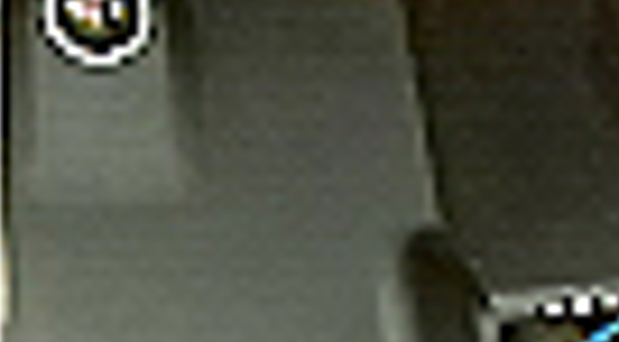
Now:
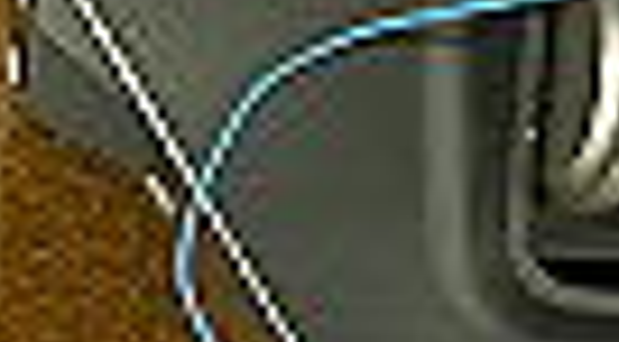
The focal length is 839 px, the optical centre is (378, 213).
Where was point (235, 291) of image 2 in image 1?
out of view
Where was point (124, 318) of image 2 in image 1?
out of view
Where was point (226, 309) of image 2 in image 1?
out of view
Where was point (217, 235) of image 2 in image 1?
out of view
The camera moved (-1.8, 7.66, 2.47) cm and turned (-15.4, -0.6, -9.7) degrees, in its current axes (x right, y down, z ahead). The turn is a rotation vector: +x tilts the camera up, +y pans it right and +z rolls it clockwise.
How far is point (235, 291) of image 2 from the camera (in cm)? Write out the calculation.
In image 1: out of view, so can't triangulate
Estimated depth ≈ 39.5 cm
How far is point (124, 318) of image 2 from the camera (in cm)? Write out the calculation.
In image 1: out of view, so can't triangulate
Estimated depth ≈ 68.8 cm
